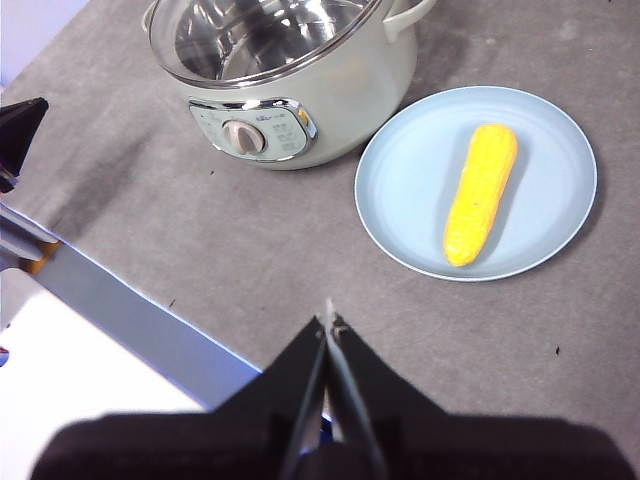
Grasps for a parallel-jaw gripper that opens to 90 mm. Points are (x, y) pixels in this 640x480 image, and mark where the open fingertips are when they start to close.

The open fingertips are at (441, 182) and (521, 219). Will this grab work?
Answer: Yes

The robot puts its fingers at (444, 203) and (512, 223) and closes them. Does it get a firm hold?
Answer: Yes

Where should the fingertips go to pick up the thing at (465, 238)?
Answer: [[447, 197], [512, 211]]

